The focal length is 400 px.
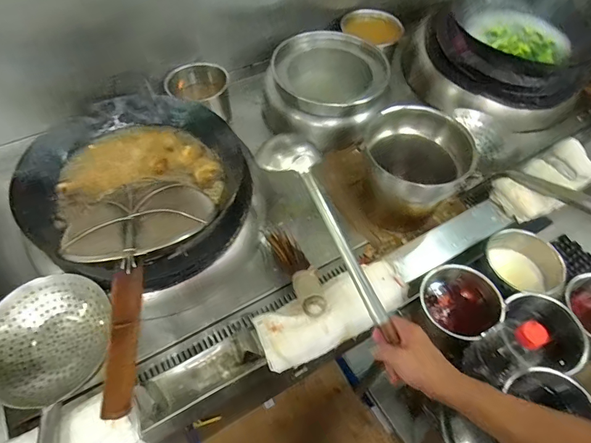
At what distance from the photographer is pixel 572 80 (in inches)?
51.05

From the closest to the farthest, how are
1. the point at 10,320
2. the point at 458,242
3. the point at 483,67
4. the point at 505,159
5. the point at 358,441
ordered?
the point at 10,320 → the point at 458,242 → the point at 505,159 → the point at 483,67 → the point at 358,441

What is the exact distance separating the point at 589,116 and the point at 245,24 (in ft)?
3.91

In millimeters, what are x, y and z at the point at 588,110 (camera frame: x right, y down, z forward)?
(972, -369, 1315)

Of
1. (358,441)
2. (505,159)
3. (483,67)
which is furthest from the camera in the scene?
(358,441)

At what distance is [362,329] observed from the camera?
0.80m

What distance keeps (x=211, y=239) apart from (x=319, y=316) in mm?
280

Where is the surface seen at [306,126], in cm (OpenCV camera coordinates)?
(3.3, -27.3, 113.8)

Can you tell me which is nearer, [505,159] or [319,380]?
[505,159]

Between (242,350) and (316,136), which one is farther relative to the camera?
(316,136)

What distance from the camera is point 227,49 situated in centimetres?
138.3

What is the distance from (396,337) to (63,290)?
2.091 feet

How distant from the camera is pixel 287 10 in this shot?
136.6cm

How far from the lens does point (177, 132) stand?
93.7cm

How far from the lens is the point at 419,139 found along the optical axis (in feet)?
3.15

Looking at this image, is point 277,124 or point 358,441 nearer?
point 277,124

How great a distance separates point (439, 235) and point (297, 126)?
0.50 meters

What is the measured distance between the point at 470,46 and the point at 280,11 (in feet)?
2.07

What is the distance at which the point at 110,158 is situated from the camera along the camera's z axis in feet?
2.95

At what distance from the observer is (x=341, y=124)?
3.710 ft

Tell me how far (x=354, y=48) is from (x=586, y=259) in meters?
1.53

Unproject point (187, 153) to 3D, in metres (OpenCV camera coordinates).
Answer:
(-0.246, -0.154, 0.906)

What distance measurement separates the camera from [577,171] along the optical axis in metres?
1.04
